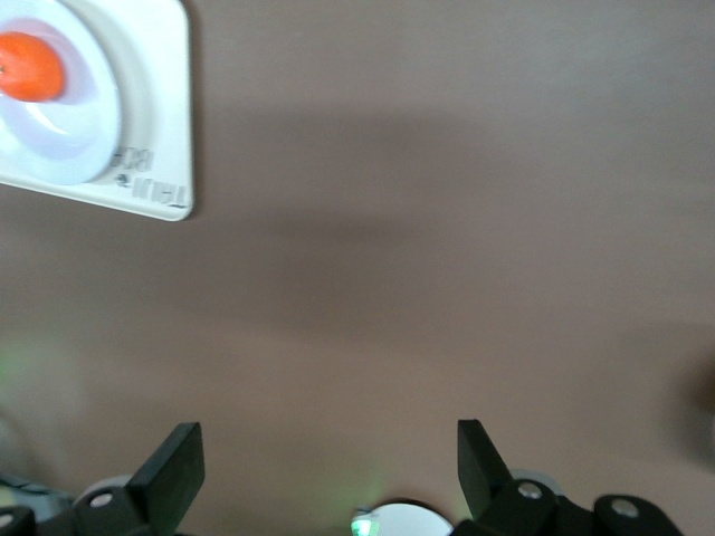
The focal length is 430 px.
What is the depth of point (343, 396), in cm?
62.4
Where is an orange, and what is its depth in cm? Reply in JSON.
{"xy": [30, 67], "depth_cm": 48.4}
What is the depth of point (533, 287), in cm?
49.4
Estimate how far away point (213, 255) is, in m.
0.585
